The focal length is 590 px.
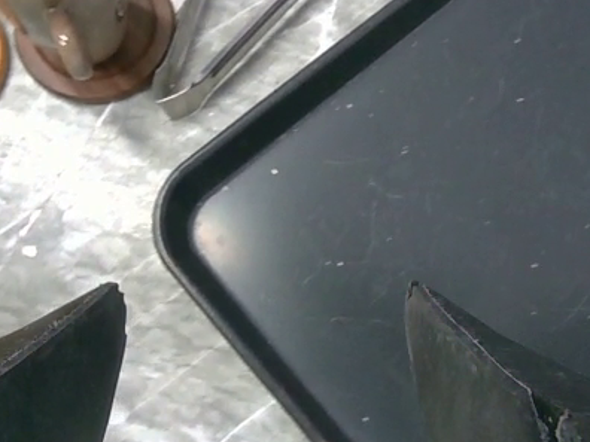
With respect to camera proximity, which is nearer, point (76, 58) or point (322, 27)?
point (76, 58)

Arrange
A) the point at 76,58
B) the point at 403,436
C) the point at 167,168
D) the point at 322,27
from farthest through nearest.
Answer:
the point at 322,27
the point at 167,168
the point at 403,436
the point at 76,58

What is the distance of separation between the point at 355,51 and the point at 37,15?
159 millimetres

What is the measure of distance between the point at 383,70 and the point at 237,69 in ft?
0.273

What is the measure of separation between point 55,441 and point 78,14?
0.208 m

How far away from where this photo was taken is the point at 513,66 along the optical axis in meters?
0.341

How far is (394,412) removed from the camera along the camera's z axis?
295mm

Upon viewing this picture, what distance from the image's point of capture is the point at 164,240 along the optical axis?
0.940 feet

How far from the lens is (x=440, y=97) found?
33.4 centimetres

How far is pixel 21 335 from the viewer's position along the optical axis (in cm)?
10.7

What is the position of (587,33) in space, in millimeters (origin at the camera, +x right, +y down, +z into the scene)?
(173, -111, 349)

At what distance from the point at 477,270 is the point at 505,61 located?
12.4 cm

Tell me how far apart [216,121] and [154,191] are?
5.2 centimetres

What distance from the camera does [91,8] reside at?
0.260 meters

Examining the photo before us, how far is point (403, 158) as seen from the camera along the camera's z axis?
1.066ft

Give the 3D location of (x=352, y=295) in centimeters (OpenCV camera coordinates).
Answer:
(3.0, 3.9, 30.7)

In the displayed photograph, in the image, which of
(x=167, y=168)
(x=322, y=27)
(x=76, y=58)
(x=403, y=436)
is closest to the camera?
(x=76, y=58)

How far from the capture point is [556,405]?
0.073 m

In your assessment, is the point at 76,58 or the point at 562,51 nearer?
the point at 76,58

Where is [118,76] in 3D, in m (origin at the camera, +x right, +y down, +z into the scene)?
(-0.097, -0.079, 0.321)

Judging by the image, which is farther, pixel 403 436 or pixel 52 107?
pixel 52 107

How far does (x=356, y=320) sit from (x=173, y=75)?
169 mm

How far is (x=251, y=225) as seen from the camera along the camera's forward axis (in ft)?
1.024
